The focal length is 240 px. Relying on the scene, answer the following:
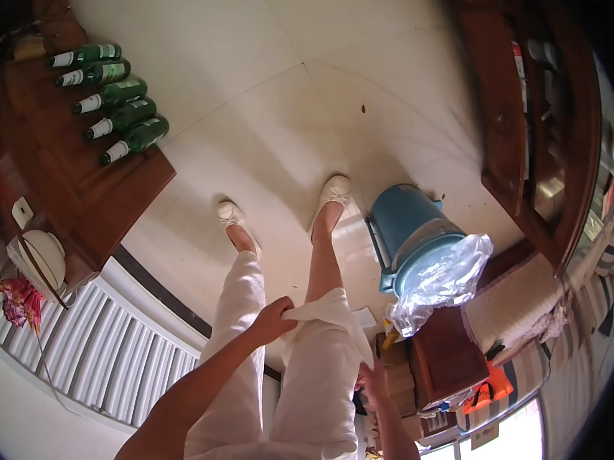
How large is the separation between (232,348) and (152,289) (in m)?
0.774

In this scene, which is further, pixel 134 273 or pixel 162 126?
pixel 134 273

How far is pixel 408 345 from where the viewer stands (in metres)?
1.236

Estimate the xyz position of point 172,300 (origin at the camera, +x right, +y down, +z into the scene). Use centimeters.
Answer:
(-65.7, 35.4, 99.2)

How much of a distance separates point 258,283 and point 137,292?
0.588 meters

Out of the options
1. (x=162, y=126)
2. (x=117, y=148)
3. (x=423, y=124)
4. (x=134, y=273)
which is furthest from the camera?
(x=134, y=273)

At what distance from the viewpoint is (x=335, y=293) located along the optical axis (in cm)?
54.2

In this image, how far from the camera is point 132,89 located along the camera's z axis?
41.5cm

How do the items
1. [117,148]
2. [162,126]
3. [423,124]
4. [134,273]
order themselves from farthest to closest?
[134,273] → [423,124] → [162,126] → [117,148]

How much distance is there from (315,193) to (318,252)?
0.606ft

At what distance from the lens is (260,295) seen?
28.05 inches

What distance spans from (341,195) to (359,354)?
0.461 metres

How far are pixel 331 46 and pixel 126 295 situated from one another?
3.733 feet

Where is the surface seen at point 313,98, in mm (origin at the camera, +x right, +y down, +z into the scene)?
(26, -345, 555)

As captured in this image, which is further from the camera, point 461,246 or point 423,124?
point 423,124

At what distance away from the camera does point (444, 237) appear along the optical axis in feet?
1.647

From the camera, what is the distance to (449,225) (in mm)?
525

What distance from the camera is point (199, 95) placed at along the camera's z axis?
52.9 centimetres

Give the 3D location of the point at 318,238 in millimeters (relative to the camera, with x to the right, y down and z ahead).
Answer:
(35, 24, 698)

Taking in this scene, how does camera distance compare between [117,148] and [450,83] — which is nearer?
[117,148]

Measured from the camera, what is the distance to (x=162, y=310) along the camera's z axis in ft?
2.894

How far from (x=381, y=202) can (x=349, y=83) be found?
38.6 cm

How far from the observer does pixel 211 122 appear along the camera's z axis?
1.869 ft
